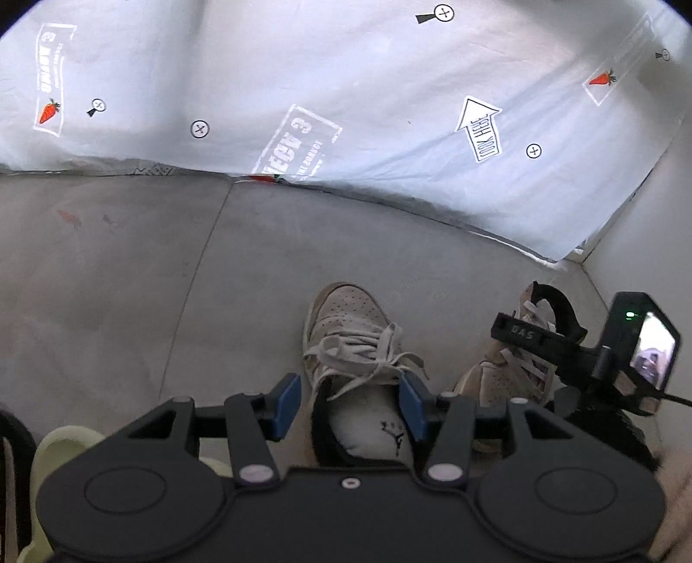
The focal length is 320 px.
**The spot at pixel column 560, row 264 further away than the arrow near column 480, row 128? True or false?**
true

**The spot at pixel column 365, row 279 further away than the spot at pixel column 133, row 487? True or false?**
true

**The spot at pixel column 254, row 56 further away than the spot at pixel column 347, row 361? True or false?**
true

